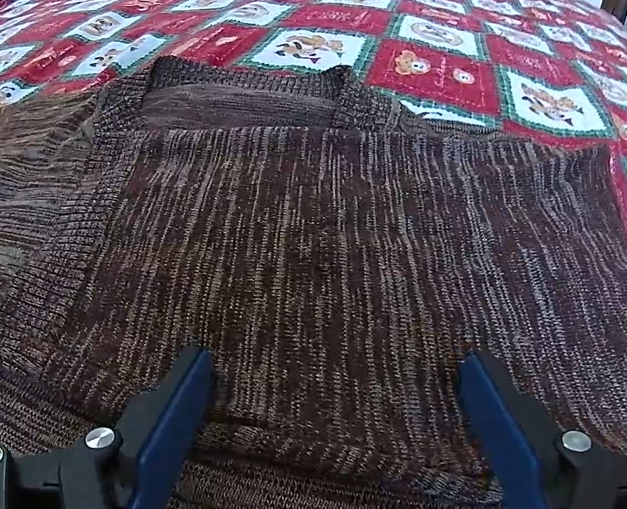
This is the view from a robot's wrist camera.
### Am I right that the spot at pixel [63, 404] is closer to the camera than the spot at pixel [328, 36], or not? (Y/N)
Y

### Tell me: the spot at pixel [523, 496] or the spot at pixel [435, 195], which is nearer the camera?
the spot at pixel [523, 496]

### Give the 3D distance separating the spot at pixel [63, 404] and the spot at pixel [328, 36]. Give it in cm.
32.3 cm

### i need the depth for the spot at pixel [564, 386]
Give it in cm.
10.8 cm

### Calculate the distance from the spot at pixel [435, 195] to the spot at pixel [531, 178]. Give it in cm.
5.2 cm

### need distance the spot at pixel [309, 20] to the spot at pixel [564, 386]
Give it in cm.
36.3 cm

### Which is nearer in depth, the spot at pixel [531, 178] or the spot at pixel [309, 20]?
the spot at pixel [531, 178]

